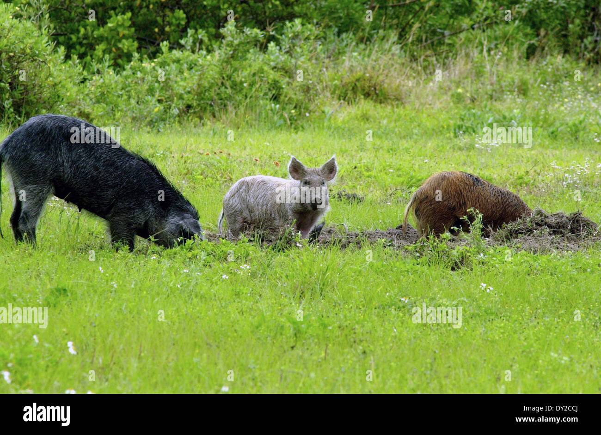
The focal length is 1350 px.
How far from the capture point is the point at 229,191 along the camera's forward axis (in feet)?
51.3

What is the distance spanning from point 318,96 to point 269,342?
18271 millimetres

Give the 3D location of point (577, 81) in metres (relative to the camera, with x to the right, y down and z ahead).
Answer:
(6.73, -3.31, 32.72)

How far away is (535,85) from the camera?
30984 millimetres

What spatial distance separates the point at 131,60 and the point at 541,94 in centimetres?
954

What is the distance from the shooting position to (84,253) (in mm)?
12453

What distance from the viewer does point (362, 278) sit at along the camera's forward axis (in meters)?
11.7

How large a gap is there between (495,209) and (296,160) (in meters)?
2.26

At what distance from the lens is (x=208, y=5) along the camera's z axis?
33.6 metres

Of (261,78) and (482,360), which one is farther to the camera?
(261,78)

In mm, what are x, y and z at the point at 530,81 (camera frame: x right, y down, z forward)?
(5268, -3118, 30828)

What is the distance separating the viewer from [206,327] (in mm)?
9297

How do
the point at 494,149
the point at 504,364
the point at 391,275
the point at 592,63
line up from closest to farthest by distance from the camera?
the point at 504,364 → the point at 391,275 → the point at 494,149 → the point at 592,63

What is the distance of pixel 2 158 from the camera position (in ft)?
41.5

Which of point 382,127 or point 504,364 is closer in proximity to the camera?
point 504,364

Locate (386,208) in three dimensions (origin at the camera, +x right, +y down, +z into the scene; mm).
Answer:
(1093, -109, 17156)

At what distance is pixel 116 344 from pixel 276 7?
27306 mm

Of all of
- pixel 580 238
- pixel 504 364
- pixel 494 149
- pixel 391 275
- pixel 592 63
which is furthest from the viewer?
pixel 592 63

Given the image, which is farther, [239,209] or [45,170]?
[239,209]

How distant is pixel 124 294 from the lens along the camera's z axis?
10102 mm

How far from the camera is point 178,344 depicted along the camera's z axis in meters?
8.76

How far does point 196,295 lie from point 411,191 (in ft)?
28.0

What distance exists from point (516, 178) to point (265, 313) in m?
10.3
